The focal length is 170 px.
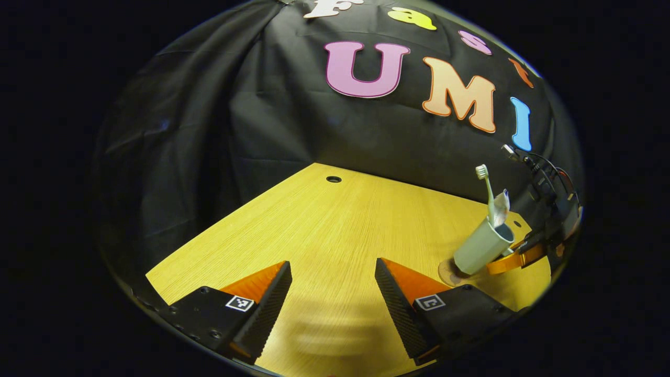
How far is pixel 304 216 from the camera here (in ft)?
1.173

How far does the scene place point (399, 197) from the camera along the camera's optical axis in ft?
1.688

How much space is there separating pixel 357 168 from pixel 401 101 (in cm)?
34.6

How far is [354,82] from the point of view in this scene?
0.474 metres

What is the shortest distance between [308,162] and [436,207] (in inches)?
20.55

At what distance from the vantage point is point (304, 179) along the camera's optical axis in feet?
1.772

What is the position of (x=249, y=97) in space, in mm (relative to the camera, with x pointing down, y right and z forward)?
(-444, -344, 513)

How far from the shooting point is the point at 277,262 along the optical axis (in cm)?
23.2

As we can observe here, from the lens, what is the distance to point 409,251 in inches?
11.27

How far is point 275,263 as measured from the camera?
0.229m

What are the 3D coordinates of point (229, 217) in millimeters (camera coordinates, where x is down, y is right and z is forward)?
(57, -222, 301)

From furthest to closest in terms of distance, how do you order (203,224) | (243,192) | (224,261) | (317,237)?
(243,192) → (203,224) → (317,237) → (224,261)

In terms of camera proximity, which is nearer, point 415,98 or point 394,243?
point 394,243

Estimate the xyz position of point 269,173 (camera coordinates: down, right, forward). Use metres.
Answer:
(-0.097, -0.282, 0.684)

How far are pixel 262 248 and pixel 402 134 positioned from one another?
58.2 centimetres

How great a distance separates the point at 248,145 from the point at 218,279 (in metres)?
0.612

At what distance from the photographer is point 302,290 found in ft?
0.631

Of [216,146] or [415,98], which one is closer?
[415,98]

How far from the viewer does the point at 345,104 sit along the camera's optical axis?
0.533m

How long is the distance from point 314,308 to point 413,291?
14.8cm

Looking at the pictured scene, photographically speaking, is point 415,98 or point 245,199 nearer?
point 415,98

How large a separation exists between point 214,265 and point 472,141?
2.774ft

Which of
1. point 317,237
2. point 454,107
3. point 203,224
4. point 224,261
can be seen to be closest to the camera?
point 224,261
